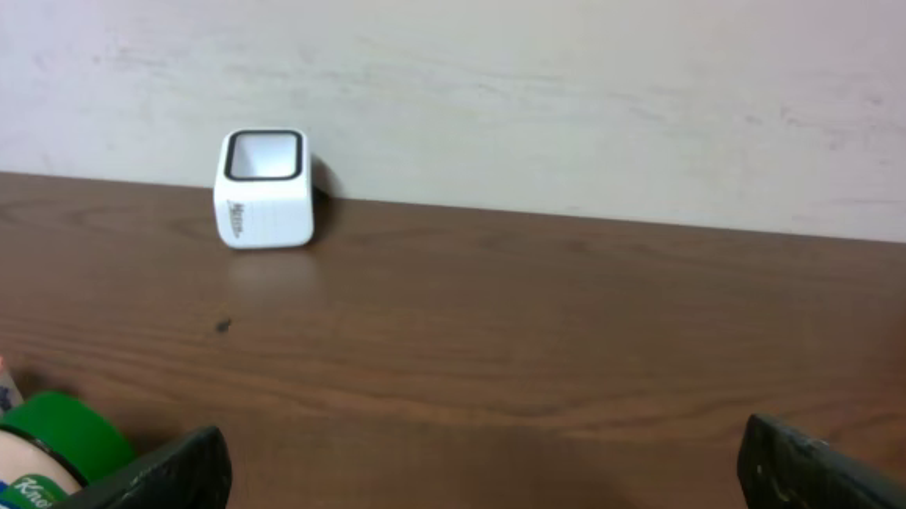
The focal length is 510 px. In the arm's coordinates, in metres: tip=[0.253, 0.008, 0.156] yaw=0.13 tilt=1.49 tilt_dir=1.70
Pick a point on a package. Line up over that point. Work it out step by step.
Package: at (3, 389)
Where the gripper would land: below the image
Error right in the image ≈ -0.252 m
Error up in the image ≈ 0.142 m
Image right, in the arm's axes = (cos(yaw), sin(yaw)) = (cos(0.13), sin(0.13)) = (0.992, 0.130)
Image up, in the arm's axes = (-sin(yaw), cos(yaw)) = (-0.130, 0.992)
Move = error right * image right + error up * image up = -0.252 * (0.992, 0.130) + 0.142 * (-0.130, 0.992) = (-0.268, 0.108) m
New position = tip + move = (0.253, 0.008) + (-0.268, 0.108) = (-0.015, 0.116) m
Distance to move = sqrt((-0.268)^2 + 0.108^2) = 0.289 m
Lined up already (within 0.02 m)? 0.289 >= 0.02, so no
